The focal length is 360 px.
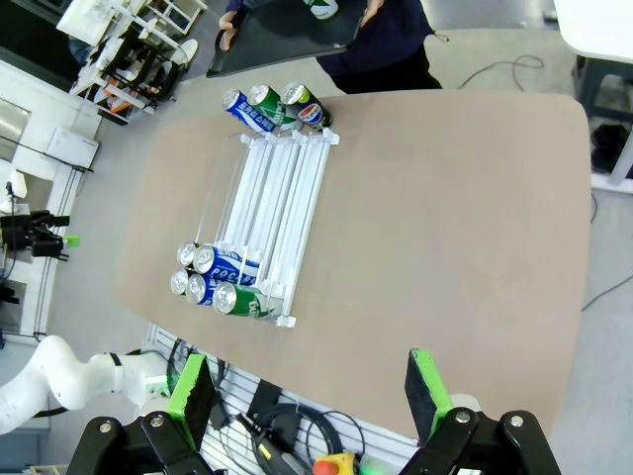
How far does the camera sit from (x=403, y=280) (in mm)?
563

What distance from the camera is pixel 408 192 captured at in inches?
23.14

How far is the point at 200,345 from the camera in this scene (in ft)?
2.502

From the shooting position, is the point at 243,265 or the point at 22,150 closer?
the point at 243,265

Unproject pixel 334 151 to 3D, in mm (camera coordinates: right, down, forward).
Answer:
(31, -188, 683)

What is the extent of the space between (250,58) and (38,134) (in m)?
3.821

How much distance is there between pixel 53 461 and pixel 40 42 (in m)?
4.959

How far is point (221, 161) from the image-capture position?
858 mm

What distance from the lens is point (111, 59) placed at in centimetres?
214.0

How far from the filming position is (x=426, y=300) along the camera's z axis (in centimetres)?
53.6

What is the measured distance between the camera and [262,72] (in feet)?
7.203

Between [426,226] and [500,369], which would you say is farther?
[426,226]

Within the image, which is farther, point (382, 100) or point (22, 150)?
point (22, 150)

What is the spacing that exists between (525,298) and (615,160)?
1.090 meters

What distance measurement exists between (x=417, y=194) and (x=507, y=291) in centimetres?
21.6

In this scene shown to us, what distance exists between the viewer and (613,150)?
102.0 cm

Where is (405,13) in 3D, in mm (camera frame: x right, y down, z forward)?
(214, -584, 744)

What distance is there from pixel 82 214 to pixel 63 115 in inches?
48.42

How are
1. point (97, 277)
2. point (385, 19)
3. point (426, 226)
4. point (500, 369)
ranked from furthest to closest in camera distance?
point (97, 277), point (385, 19), point (426, 226), point (500, 369)

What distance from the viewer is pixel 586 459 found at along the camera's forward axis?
2.978 feet

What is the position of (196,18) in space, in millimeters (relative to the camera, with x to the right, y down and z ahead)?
(-1244, -2336, 2984)

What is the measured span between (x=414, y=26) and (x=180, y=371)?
115.3 cm

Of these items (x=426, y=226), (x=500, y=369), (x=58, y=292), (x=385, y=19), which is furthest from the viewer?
(x=58, y=292)
